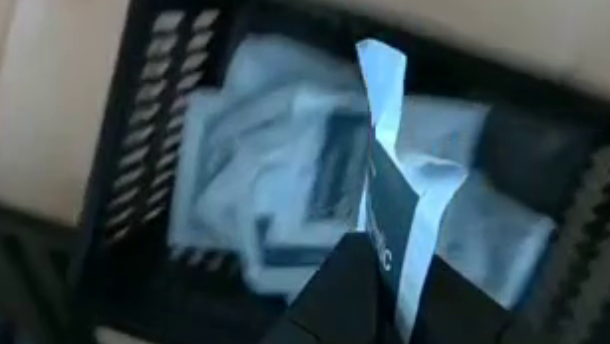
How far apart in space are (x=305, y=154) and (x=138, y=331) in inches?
2.90

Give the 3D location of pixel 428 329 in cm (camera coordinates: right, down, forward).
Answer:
(1.4, 1.8, 7.2)

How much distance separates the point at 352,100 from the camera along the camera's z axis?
0.671 feet

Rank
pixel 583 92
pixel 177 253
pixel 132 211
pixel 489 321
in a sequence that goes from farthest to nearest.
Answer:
pixel 177 253, pixel 132 211, pixel 583 92, pixel 489 321

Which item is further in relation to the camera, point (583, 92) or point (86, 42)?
point (86, 42)

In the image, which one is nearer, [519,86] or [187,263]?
[519,86]

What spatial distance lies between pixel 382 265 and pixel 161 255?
0.143 metres

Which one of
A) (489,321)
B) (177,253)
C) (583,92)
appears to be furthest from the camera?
(177,253)

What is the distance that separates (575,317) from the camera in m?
0.200

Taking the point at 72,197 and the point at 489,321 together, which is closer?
the point at 489,321

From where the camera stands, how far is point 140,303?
0.201 m

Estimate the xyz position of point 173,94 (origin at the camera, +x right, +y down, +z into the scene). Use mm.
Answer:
(-39, -23, 192)

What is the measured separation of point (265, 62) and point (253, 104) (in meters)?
0.014

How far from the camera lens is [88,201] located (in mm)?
181

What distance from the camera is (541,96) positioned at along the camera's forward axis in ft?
0.548

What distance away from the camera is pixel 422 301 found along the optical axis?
0.257 feet

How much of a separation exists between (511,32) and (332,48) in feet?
0.194

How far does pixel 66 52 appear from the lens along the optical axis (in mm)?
227

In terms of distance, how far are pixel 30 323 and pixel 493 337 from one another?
161 mm

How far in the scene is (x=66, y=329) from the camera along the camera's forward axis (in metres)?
0.195

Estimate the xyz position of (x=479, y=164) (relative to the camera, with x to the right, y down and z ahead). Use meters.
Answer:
(0.059, -0.003, 0.216)

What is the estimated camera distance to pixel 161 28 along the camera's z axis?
0.171m

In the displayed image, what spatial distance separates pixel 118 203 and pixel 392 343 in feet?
0.413
